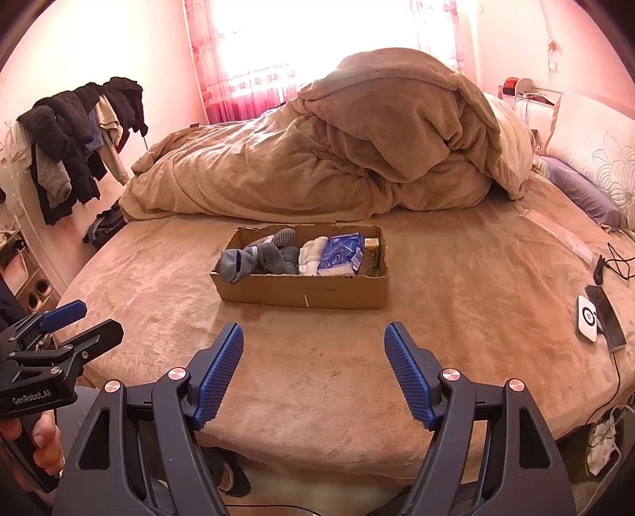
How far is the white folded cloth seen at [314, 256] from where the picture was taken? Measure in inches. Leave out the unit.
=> 13.9
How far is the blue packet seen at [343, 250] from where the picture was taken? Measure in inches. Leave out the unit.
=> 12.8
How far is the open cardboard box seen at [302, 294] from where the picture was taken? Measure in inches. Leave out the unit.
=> 13.1
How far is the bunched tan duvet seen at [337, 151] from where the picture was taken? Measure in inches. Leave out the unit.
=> 19.8
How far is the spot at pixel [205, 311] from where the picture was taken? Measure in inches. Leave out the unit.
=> 14.3
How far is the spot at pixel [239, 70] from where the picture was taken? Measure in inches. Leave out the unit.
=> 83.1
